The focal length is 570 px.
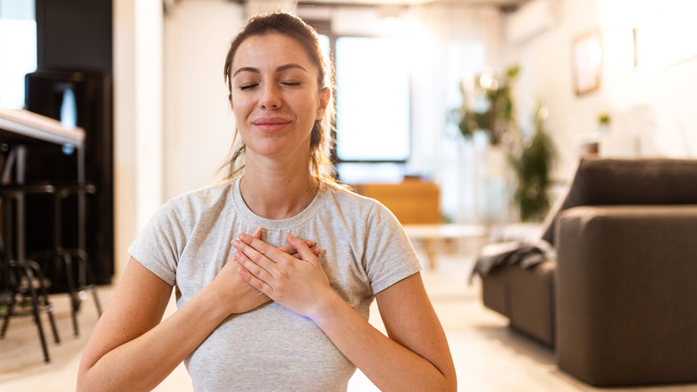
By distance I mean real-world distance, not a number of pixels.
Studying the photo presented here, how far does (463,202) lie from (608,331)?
16.7ft

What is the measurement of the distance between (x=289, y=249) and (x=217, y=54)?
20.6 ft

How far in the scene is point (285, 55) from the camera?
3.04 feet

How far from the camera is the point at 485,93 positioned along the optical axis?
20.8 ft

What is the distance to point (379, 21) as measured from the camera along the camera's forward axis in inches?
278

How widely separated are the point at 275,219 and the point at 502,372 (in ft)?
5.20

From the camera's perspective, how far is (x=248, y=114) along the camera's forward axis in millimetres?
928

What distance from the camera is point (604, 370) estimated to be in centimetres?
196

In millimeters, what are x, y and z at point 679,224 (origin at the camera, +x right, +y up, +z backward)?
(1160, -99, -1988)

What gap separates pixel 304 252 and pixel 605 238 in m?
1.42

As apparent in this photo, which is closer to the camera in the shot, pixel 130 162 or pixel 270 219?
pixel 270 219

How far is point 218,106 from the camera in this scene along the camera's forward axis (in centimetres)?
674

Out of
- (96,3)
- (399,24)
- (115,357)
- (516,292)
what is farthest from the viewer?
(399,24)

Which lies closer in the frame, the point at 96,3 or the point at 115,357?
the point at 115,357

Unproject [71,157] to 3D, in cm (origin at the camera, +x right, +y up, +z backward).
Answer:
(-190, 26, -389)

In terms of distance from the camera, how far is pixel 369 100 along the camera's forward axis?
7.01m

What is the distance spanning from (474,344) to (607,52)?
1406mm

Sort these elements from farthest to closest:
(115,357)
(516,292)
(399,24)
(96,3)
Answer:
(399,24), (96,3), (516,292), (115,357)

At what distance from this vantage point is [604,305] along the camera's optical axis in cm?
195

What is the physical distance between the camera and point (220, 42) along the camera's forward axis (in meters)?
6.79

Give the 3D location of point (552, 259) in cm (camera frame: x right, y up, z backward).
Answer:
(91, -28, -253)

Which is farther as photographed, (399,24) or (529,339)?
(399,24)

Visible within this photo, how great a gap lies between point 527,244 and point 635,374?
84 centimetres
